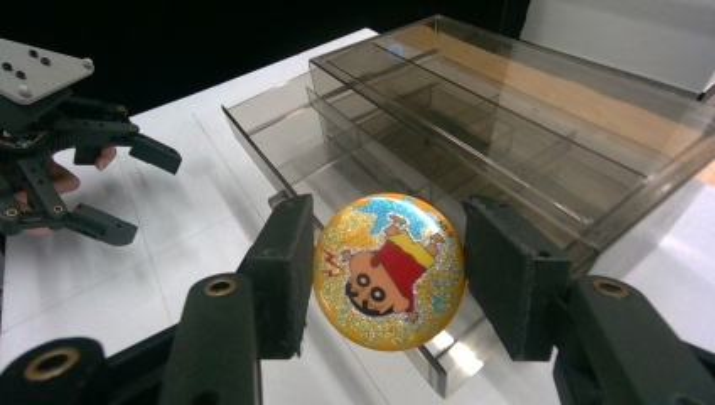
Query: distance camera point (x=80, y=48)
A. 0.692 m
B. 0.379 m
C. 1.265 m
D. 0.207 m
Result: A
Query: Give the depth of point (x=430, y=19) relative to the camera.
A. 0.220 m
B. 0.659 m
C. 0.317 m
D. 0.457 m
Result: C
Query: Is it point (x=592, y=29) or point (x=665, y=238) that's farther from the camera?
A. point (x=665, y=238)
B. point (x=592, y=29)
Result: B
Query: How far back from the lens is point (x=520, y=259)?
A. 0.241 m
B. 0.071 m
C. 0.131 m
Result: B
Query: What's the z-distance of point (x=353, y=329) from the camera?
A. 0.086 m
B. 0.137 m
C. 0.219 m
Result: A
